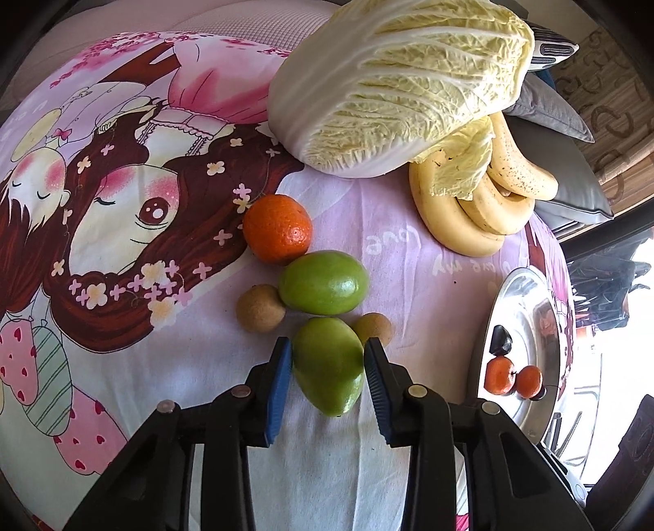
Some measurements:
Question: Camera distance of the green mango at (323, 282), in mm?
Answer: around 122 millimeters

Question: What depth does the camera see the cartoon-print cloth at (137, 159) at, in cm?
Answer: around 12.2 centimeters

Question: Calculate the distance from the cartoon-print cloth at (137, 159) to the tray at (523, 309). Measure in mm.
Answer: around 413 millimeters

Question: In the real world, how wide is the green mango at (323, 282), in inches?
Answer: around 1.3 inches

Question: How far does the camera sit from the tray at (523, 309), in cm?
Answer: around 24.0 centimeters

